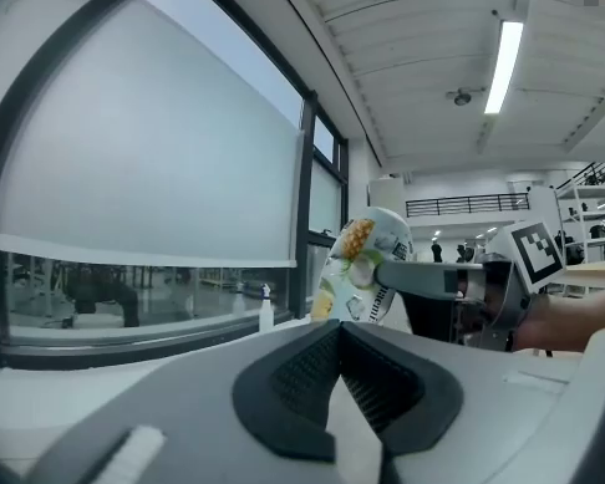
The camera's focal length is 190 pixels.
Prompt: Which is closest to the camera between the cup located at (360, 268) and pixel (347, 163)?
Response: the cup located at (360, 268)

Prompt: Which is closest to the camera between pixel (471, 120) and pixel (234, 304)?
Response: pixel (234, 304)

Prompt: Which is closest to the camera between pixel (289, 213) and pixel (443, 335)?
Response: pixel (443, 335)

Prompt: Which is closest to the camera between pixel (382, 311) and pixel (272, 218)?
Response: pixel (382, 311)

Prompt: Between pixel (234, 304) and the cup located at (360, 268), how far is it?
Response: approximately 1.10 m

